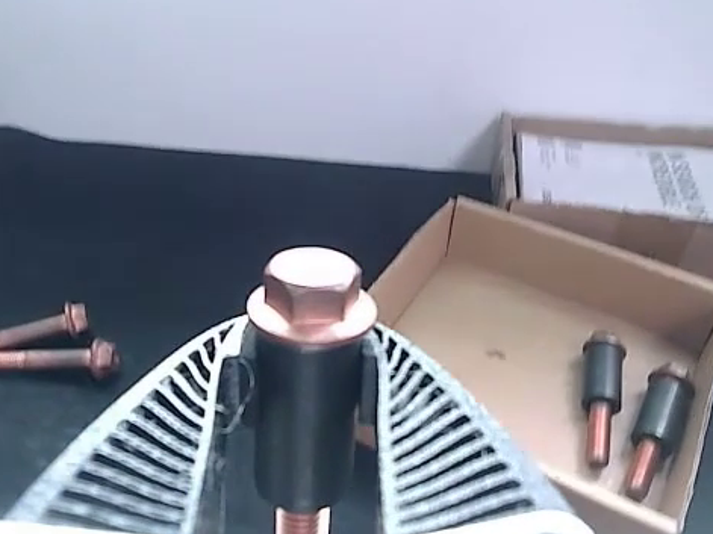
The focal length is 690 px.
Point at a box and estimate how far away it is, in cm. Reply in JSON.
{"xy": [497, 292], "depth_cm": 40.4}
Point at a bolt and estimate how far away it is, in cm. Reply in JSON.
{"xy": [68, 322], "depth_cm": 37.1}
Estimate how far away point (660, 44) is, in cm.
43.7
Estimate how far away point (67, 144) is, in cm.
56.0
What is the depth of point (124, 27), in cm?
46.4
